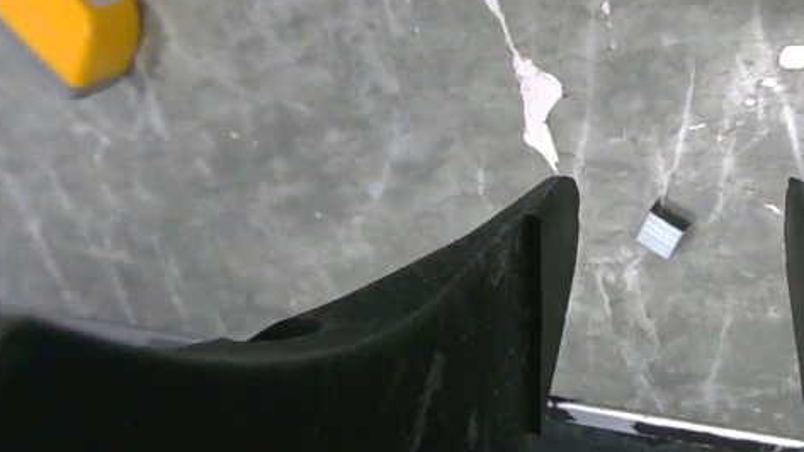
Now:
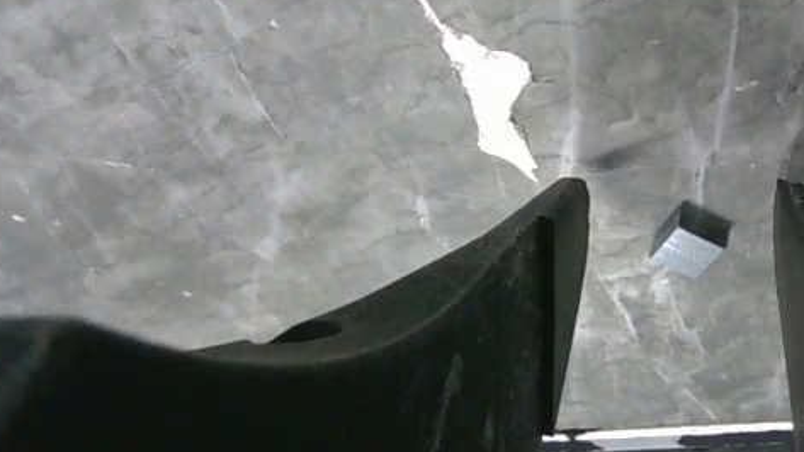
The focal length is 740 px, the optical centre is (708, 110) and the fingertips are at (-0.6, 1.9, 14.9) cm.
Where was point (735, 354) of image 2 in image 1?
[680, 349]
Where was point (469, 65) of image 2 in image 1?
[526, 79]
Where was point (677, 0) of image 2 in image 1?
[657, 58]
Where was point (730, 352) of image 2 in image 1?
[676, 347]
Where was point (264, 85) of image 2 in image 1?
[402, 70]
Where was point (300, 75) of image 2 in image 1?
[424, 67]
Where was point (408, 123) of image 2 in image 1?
[483, 112]
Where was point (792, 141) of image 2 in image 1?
[726, 174]
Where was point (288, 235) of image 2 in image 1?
[392, 181]
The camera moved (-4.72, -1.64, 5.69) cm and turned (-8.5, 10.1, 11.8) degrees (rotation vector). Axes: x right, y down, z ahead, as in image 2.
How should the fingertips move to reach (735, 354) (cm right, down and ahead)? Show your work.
In image 1: (680, 349)
Lens distortion: small
With the camera's turn undone = (680, 349) rotated by (8.5, -10.1, -11.8) degrees = (589, 250)
Shift in x = 589 − 735 = -146 px
Pixels from centre = 589 − 708 = -119 px
Depth = (focal length × move right − pixels from centre × move ahead) ÷ shift = (740 × (-4.72) − (-119) × 5.69) ÷ (-146) = (-3492.8 − (-677.11)) ÷ (-146) = -2815.69 ÷ (-146) = 19.3 cm
Right of the camera = (x − centre x) × depth ÷ focal length = (735 − 708) × 19.3 ÷ 740 = 0.7 cm
Down from the camera = (y − centre y) × depth ÷ focal length = (354 − 110) × 19.3 ÷ 740 = 6.4 cm
From the fingertips = (right, down, depth) − fingertips = (0.7, 6.4, 19.3) − (-0.6, 1.9, 14.9) = (1.3, 4.5, 4.4) cm
If I closed now, would that point be between the fingertips? no
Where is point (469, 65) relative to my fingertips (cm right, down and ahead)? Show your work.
In image 1: (526, 79)
Lens distortion: small
With the camera's turn undone = (526, 79) rotated by (8.5, -10.1, -11.8) degrees = (362, 18)
Shift in x = 362 − 469 = -107 px
Pixels from centre = 362 − 708 = -346 px
Depth = (focal length × move right − pixels from centre × move ahead) ÷ shift = (740 × (-4.72) − (-346) × 5.69) ÷ (-107) = (-3492.8 − (-1968.74)) ÷ (-107) = -1524.06 ÷ (-107) = 14.2 cm
Right of the camera = (x − centre x) × depth ÷ focal length = (469 − 708) × 14.2 ÷ 740 = -4.6 cm
Down from the camera = (y − centre y) × depth ÷ focal length = (65 − 110) × 14.2 ÷ 740 = -0.9 cm
From the fingertips = (right, down, depth) − fingertips = (-4.6, -0.9, 14.2) − (-0.6, 1.9, 14.9) = (-4.0, -2.8, -0.7) cm
If I closed now, would that point be between the fingertips? no
